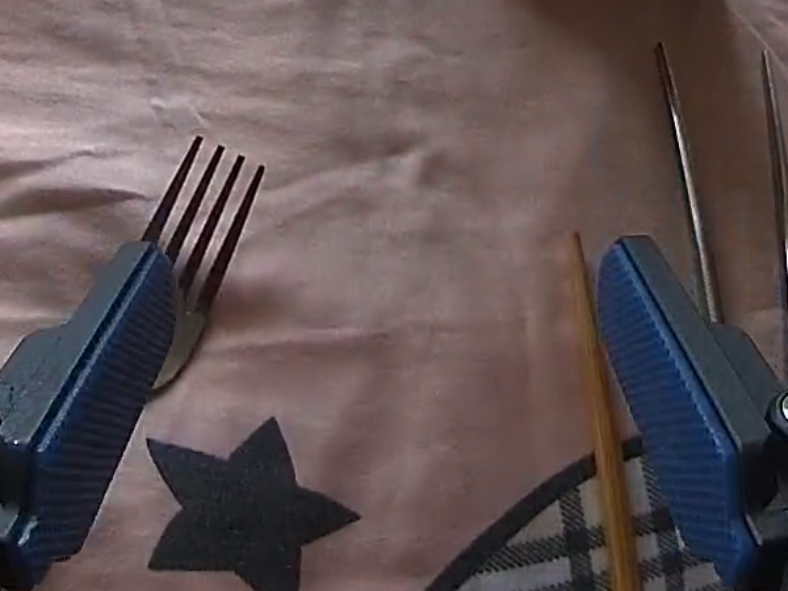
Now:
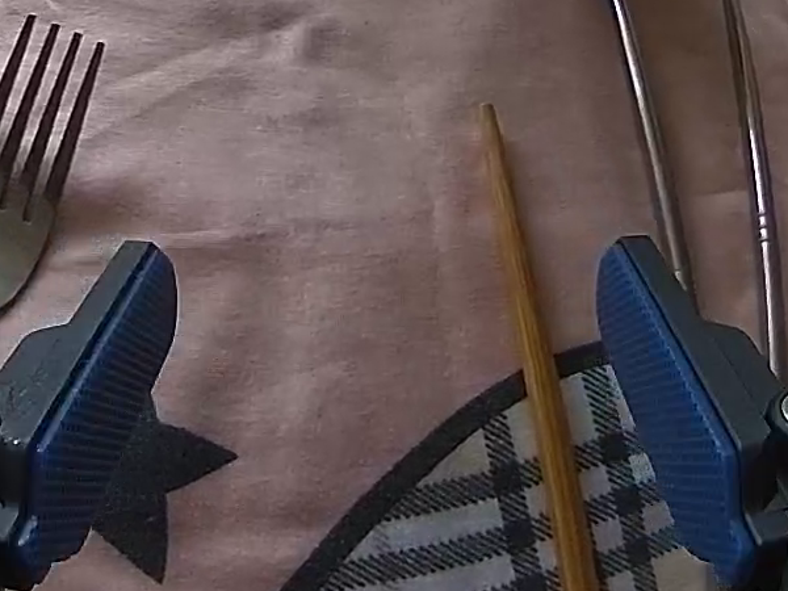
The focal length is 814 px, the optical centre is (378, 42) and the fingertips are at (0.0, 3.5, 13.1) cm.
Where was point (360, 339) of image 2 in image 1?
[463, 424]
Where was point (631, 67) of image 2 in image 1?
[690, 199]
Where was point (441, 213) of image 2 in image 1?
[532, 322]
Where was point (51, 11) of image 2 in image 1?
[203, 127]
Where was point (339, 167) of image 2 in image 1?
[449, 279]
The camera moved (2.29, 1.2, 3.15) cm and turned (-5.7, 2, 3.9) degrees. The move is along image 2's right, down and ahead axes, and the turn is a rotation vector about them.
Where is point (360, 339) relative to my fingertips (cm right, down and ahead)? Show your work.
In image 1: (463, 424)
Lens distortion: too large to triangulate
Depth ~ 15.1 cm
Right of the camera ~ -0.3 cm
Down from the camera ~ 5.8 cm
Offset = (right, down, depth) - fingertips = (-0.3, 5.8, 15.1) - (0.0, 3.5, 13.1) = (-0.3, 2.3, 2.0) cm
Between the fingers? no
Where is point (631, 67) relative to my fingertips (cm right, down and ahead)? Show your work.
In image 1: (690, 199)
Lens distortion: too large to triangulate
Depth ~ 20.9 cm
Right of the camera ~ 6.7 cm
Down from the camera ~ 0.7 cm
Offset = (right, down, depth) - fingertips = (6.7, 0.7, 20.9) - (0.0, 3.5, 13.1) = (6.7, -2.8, 7.8) cm
Between the fingers? no
